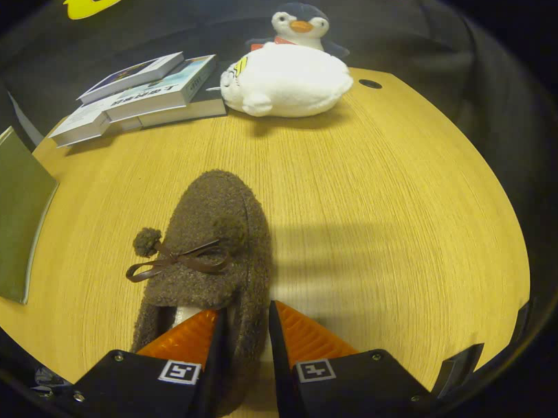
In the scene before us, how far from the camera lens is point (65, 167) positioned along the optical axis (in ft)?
0.965

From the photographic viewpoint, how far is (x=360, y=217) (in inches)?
8.81

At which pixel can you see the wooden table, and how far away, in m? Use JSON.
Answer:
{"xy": [387, 223], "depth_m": 0.220}

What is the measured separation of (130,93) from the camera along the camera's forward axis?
294 mm

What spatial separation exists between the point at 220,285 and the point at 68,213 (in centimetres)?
31.5

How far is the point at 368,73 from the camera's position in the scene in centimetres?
46.2

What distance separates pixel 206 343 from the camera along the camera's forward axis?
0.283 ft

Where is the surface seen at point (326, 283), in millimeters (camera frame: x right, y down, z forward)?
(44, 75, 187)

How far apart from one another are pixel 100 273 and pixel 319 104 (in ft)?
1.193

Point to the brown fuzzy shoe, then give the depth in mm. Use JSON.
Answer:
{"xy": [209, 250], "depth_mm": 137}

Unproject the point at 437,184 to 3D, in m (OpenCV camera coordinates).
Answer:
(0.215, -0.040, 0.248)

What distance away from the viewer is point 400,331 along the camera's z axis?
15.6 centimetres

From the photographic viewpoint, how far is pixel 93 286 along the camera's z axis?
0.177 m

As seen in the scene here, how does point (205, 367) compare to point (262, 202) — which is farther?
point (262, 202)

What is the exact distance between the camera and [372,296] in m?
0.179

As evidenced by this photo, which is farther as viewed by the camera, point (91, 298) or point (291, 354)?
point (91, 298)

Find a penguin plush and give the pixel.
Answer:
(299, 25)

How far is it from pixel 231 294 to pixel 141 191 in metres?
0.217

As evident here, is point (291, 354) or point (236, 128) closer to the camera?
point (291, 354)

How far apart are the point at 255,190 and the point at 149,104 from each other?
9.72 inches

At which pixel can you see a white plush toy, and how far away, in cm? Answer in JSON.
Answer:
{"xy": [284, 82], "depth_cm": 24.8}
